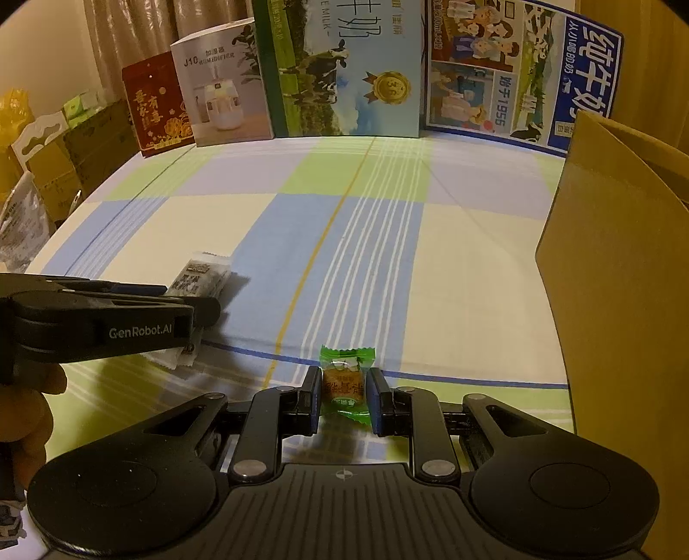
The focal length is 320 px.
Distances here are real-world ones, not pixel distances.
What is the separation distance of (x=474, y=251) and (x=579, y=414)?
5.84 inches

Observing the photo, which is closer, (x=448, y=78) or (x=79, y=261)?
(x=79, y=261)

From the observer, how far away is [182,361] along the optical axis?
188 millimetres

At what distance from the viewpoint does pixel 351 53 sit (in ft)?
1.009

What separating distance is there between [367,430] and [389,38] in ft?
1.306

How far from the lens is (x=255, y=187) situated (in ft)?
1.076

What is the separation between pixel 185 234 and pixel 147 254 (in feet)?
0.143

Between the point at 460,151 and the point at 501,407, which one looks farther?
the point at 460,151

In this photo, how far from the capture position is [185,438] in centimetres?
6.3

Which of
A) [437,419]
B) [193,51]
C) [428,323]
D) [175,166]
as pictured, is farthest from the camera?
[175,166]

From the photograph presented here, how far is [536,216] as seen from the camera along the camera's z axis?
26.8cm

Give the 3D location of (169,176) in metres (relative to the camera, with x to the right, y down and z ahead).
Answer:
(-0.241, -0.170, 0.380)

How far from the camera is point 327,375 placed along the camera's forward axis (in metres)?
0.143

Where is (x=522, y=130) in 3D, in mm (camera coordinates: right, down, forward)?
(252, -236, 358)

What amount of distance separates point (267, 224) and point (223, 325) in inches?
4.36

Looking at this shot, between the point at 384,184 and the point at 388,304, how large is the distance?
157 millimetres

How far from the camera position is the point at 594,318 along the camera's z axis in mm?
136

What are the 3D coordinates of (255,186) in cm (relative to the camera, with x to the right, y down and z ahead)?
(-9.6, -12.3, 33.0)

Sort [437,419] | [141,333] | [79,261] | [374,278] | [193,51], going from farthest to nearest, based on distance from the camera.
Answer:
[193,51] > [79,261] > [374,278] > [141,333] > [437,419]

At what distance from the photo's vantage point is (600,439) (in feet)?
0.367

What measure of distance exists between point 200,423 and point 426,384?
13.4cm

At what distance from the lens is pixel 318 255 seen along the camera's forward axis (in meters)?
0.249

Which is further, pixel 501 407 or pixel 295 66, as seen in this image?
pixel 295 66
